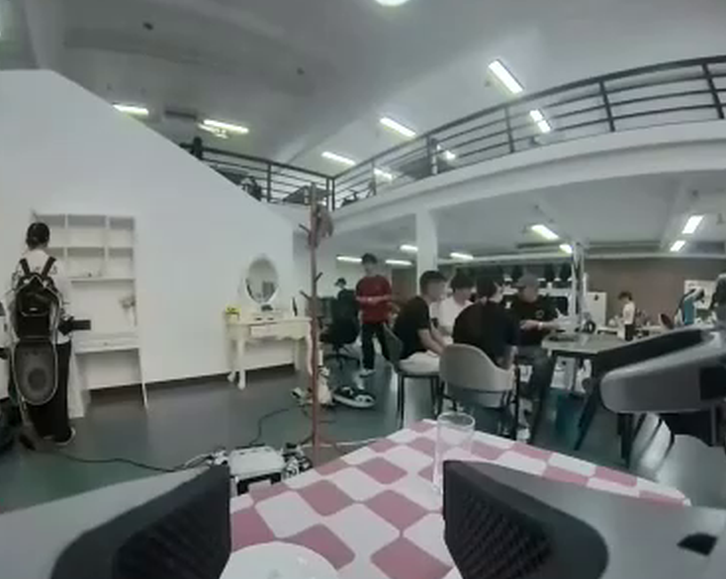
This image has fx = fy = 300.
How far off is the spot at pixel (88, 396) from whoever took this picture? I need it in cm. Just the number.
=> 220
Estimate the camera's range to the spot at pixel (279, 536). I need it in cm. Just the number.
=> 31
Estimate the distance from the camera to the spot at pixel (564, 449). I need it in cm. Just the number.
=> 177
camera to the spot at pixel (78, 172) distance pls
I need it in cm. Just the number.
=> 225
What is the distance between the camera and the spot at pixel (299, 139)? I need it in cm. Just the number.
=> 819
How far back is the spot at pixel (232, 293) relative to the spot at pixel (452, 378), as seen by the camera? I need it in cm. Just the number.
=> 180
